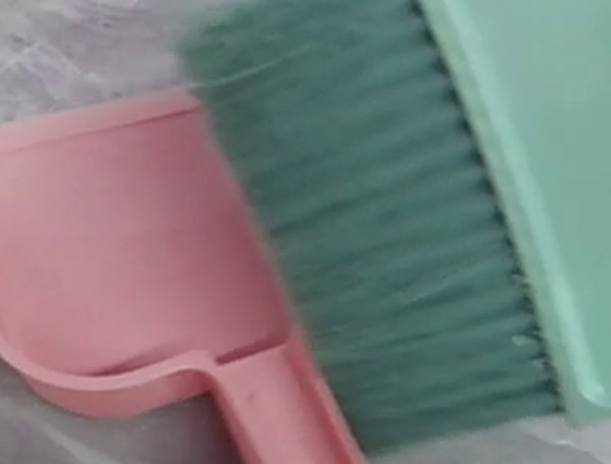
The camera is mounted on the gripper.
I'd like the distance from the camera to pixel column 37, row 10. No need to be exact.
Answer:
0.31 m
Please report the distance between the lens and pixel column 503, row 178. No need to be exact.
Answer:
0.16 m
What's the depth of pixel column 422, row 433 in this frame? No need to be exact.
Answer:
0.19 m
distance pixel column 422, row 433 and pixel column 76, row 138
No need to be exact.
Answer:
0.17 m
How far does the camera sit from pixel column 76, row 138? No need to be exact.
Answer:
0.27 m
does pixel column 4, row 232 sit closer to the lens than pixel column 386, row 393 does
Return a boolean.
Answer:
false
